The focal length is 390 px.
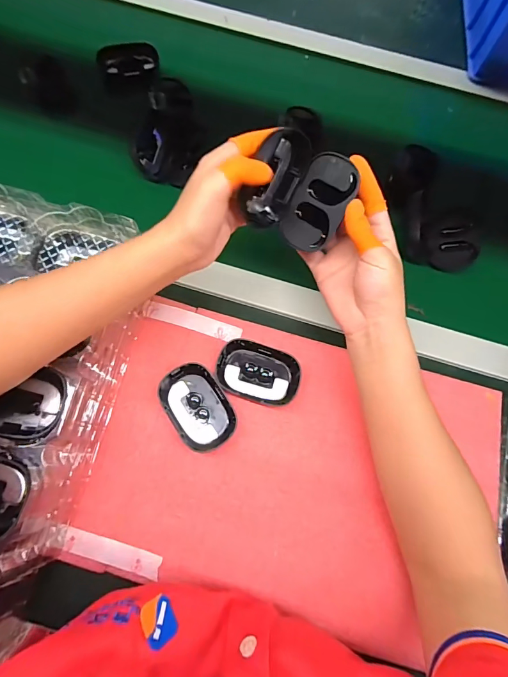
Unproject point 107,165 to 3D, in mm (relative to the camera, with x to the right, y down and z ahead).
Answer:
(-234, -276, 595)

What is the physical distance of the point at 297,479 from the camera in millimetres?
403

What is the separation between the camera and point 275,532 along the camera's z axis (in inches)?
15.19

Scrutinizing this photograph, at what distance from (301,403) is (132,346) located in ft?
0.635

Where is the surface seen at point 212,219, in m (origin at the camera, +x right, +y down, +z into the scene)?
(-0.034, -0.095, 0.304)

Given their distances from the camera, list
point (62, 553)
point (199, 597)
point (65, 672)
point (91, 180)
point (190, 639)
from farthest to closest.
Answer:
point (91, 180) → point (62, 553) → point (199, 597) → point (190, 639) → point (65, 672)

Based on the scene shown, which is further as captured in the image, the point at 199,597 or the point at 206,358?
the point at 206,358

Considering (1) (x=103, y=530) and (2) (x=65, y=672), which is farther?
(1) (x=103, y=530)

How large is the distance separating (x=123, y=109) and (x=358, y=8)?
42.6 cm

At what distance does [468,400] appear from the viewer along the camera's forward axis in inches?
17.38

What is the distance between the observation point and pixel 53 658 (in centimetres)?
20.7

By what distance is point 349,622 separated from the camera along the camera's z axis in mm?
366

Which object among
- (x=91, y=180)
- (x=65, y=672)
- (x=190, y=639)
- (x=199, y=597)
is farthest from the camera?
(x=91, y=180)

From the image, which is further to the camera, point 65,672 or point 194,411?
point 194,411

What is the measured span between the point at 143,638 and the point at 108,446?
18.7cm

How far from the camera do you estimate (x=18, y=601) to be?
0.314 meters

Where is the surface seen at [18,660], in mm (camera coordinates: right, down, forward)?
(-116, 157, 196)

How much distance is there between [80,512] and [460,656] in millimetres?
323

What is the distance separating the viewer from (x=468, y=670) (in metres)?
0.263

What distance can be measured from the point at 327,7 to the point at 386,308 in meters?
0.595

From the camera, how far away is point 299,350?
43.3 centimetres

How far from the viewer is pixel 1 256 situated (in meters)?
0.378

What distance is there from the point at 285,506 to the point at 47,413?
0.241 meters
